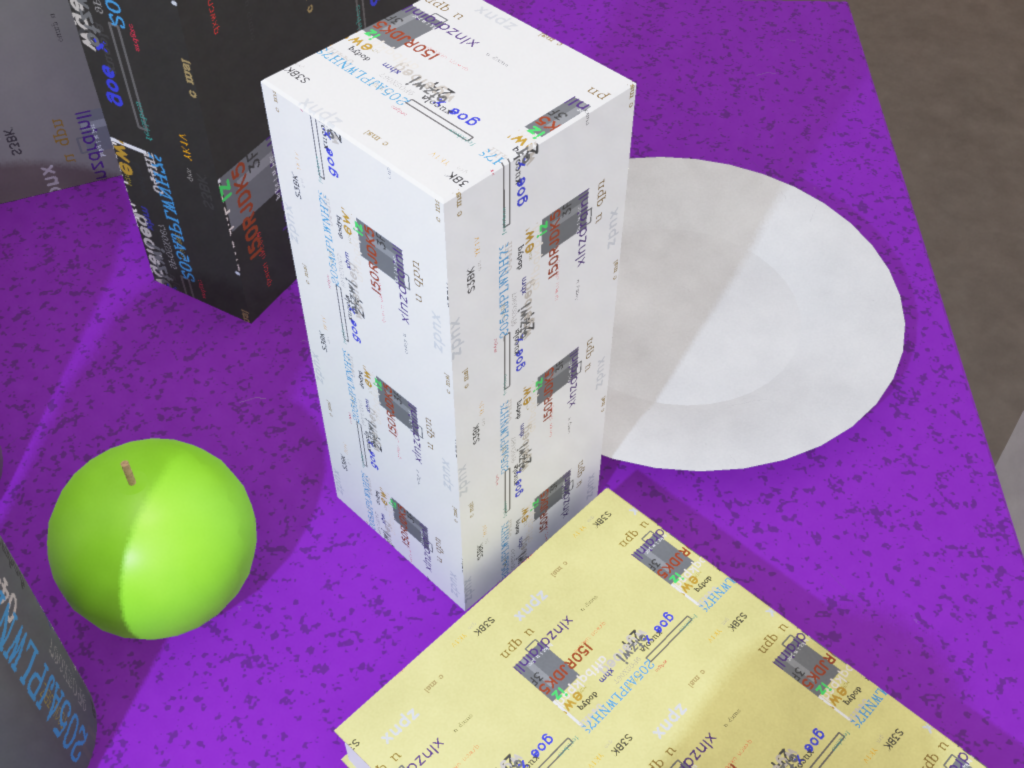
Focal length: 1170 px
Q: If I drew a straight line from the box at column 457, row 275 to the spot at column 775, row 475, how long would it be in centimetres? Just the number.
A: 20.9
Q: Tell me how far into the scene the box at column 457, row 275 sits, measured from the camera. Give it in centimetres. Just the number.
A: 30.1
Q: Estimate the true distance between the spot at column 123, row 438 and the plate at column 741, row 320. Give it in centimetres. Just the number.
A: 26.5
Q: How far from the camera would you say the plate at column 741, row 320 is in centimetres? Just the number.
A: 51.3
